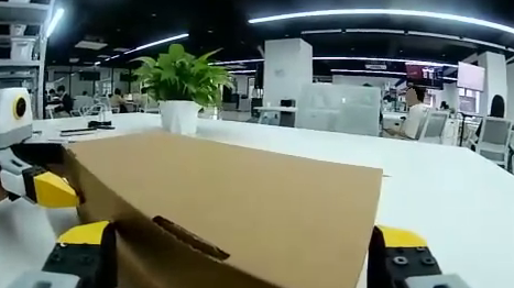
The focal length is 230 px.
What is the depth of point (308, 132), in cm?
101.4
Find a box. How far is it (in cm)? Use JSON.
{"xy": [243, 241], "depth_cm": 8.1}
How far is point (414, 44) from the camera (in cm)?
411.3
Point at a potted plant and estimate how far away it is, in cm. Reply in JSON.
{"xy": [179, 79], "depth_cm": 76.8}
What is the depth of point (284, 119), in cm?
441.8
